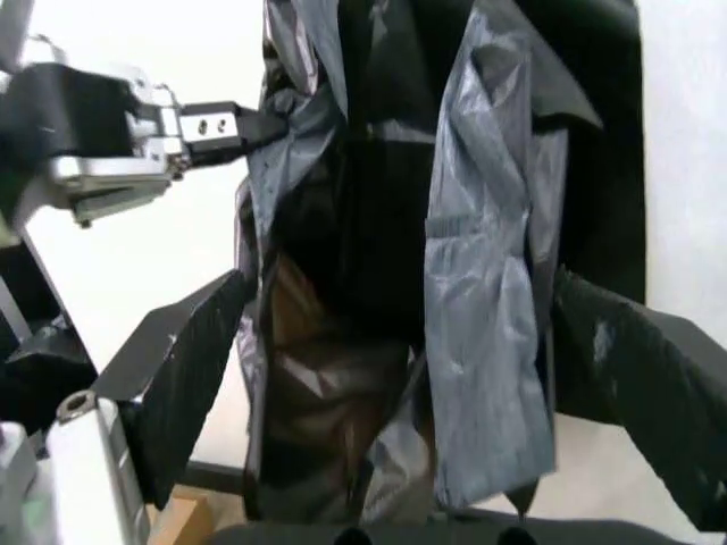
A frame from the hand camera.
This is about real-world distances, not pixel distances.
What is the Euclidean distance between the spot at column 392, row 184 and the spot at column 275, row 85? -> 11.5 centimetres.
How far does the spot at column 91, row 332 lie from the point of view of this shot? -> 69.0 centimetres.
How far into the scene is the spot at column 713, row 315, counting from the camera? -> 29.2 centimetres.
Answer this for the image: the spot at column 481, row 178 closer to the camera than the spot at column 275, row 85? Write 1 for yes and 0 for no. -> 1
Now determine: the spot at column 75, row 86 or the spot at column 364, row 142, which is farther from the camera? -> The spot at column 364, row 142.
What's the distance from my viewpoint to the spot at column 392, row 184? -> 31.6 centimetres.
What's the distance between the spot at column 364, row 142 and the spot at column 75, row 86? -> 19.6 centimetres.
